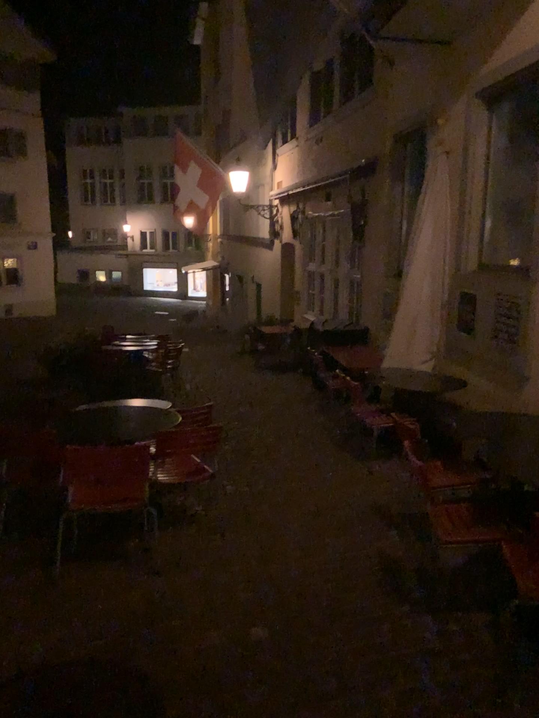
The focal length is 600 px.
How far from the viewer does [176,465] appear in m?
3.64

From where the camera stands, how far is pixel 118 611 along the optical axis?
2.90 m

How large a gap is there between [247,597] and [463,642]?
1.06m

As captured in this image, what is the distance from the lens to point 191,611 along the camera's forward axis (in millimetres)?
2912

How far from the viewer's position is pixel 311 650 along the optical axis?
103 inches

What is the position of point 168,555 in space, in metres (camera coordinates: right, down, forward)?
(-0.59, 1.21, 3.53)

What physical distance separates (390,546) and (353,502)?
77cm

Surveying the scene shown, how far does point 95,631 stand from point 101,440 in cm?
108

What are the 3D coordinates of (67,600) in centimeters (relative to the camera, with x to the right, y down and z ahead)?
(-101, 125, 299)

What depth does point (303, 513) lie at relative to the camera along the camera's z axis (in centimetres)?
418

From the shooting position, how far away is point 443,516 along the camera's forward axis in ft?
9.66

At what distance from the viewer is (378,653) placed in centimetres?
256

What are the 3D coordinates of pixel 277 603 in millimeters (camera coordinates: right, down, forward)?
(48, 1269, 3004)

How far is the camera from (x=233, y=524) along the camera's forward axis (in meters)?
4.01

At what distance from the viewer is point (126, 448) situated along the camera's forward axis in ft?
10.6
